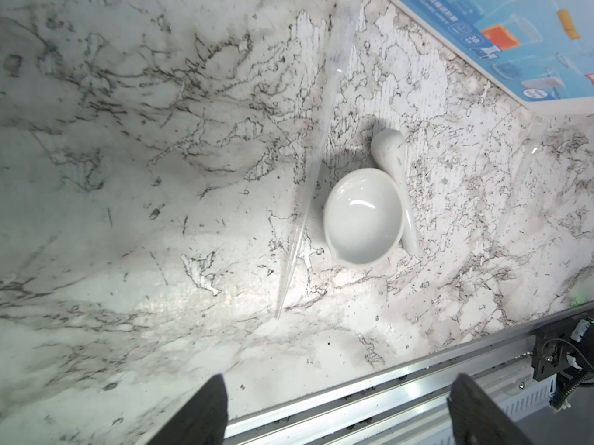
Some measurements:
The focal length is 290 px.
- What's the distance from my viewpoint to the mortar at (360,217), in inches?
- It's 8.2 in away.
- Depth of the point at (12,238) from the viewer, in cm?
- Roughly 15.8 cm from the viewpoint.
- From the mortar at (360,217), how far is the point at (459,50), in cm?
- About 14.3 cm apart.
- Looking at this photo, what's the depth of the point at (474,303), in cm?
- It's about 28.6 cm away.
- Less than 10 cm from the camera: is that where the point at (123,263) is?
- No
